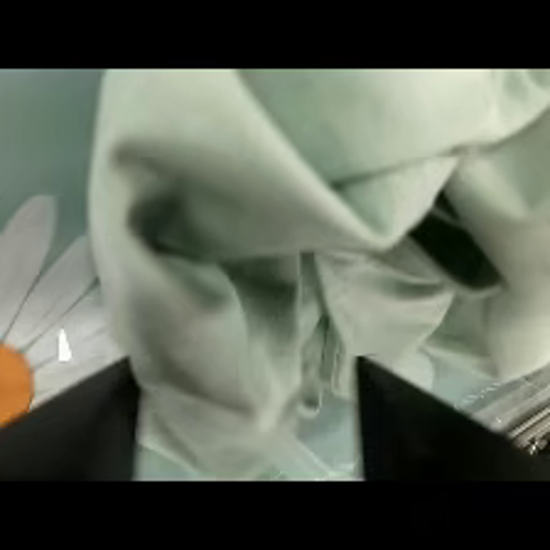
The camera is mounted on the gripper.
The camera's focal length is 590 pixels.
Query: Measure how far the spot at pixel <45, 200> and the spot at pixel <47, 254> are from each other. Answer in metres.
Result: about 0.015 meters
Query: Measure how far the spot at pixel <111, 131> and the spot at pixel <50, 136> are from each other. Answer in metres.
Result: about 0.016 meters
Query: Measure how far the spot at pixel <136, 163> and the spot at pixel <79, 278> are from each other. Answer in metres.
Result: about 0.037 meters
Query: Find the distance between the spot at pixel <79, 278> and the camera. Answer in metres.
Result: about 0.169 meters
Query: Camera-to-spot at pixel <45, 200> range in metres?
Result: about 0.154 meters
Query: Depth estimate for the spot at pixel <136, 163>, please. Answer in metres.
Result: about 0.162 meters
Query: Could you estimate how far the spot at pixel <111, 131> is from the camera in metres?
Result: about 0.155 meters
Query: Give the depth of the spot at pixel <50, 136> relative to the camera. Answer in metres.
Result: about 0.148 meters
